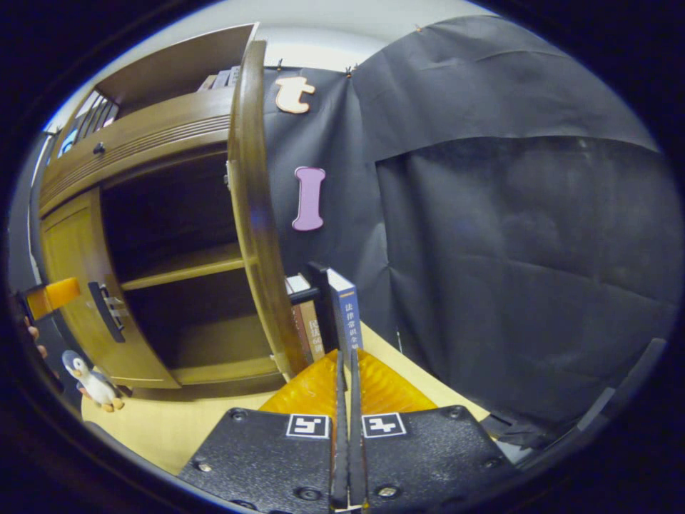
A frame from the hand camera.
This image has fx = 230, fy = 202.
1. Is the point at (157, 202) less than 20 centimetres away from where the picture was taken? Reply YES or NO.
NO
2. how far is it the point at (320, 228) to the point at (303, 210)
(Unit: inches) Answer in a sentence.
The distance separating the point at (320, 228) and the point at (303, 210) is roughly 4.7 inches.
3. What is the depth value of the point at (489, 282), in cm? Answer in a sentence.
From where the picture was taken, the point at (489, 282) is about 58.4 centimetres away.
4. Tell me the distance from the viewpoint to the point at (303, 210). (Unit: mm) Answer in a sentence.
The camera is separated from the point at (303, 210) by 977 millimetres.
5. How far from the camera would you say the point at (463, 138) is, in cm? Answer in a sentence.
The point at (463, 138) is at a depth of 51.1 centimetres.
